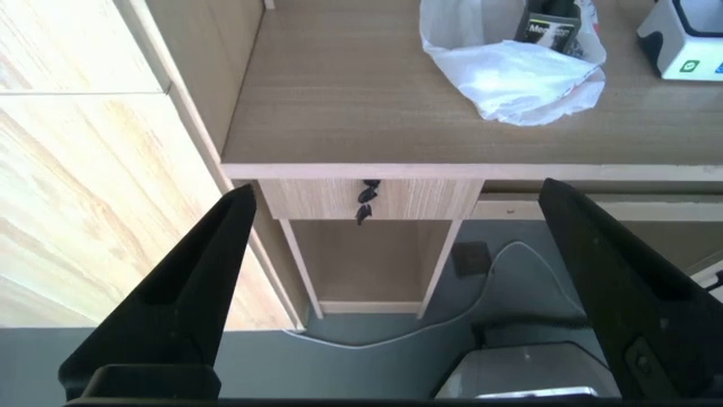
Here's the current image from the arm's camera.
How far back from the lens is pixel (x=489, y=77)? Give it in mm.
Answer:
roughly 415 mm
Using depth, how far is pixel (x=560, y=219) from pixel (x=377, y=159)? Give it in mm.
Answer:
roughly 312 mm
Work out which of pixel (x=144, y=218) and pixel (x=541, y=339) is closer to the camera.
Answer:
pixel (x=144, y=218)
Which one is deeper in the image, pixel (x=560, y=219) or pixel (x=377, y=159)?
Answer:
pixel (x=377, y=159)
What's the difference between how far pixel (x=620, y=106) is and how far pixel (x=662, y=338) is from the camera? Give it in mm.
Answer:
roughly 392 mm
Say how far pixel (x=662, y=338) is from pixel (x=489, y=77). Give it in mm.
Answer:
roughly 393 mm
